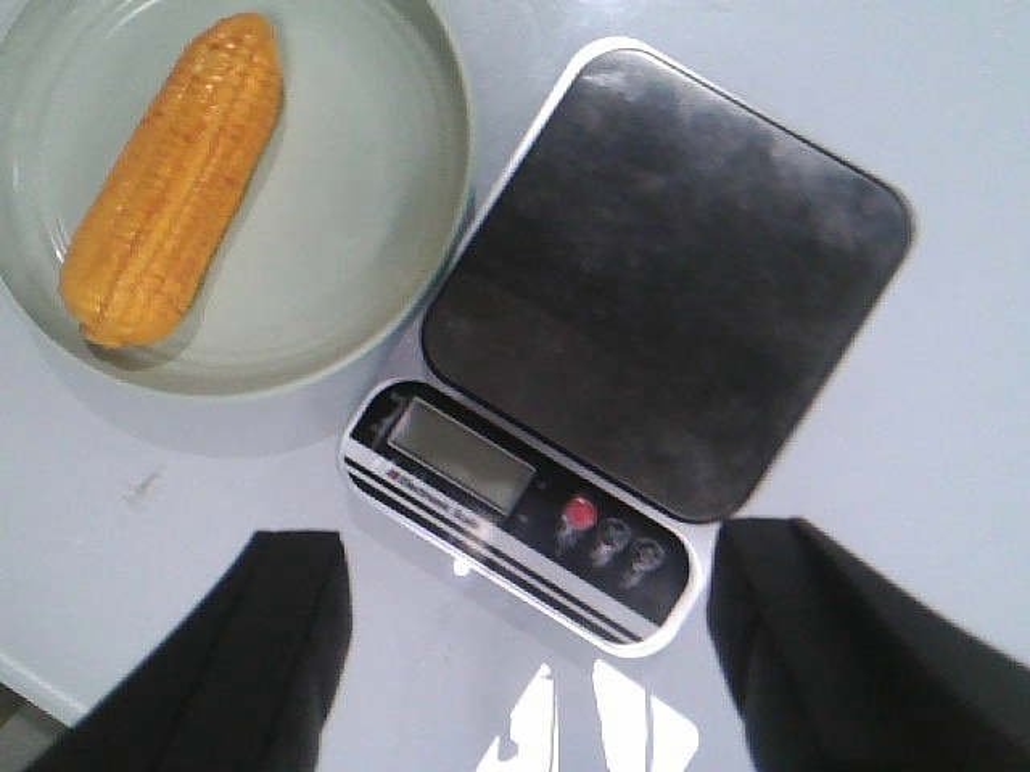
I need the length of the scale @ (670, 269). ~19.7cm
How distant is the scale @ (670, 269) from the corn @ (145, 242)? ~19.2cm
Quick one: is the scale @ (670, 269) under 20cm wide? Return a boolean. true
